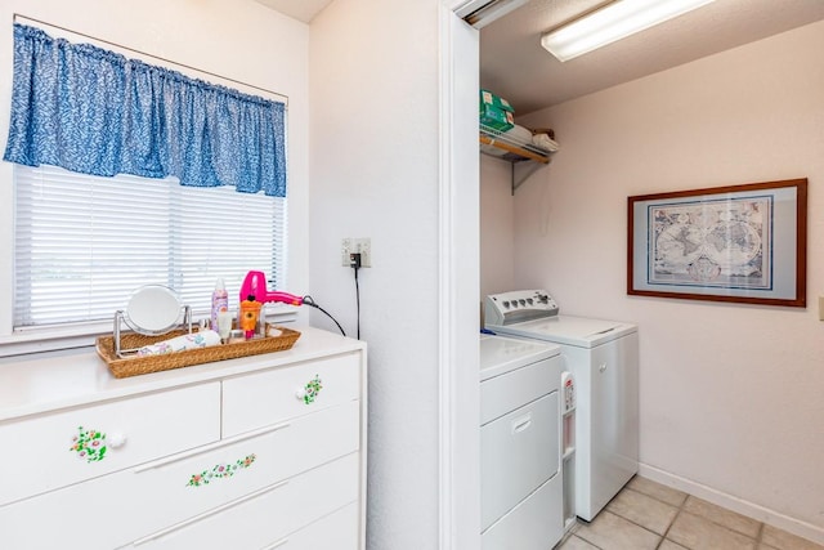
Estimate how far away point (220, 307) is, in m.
1.39
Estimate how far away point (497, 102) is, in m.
2.13
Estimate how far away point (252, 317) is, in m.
1.42
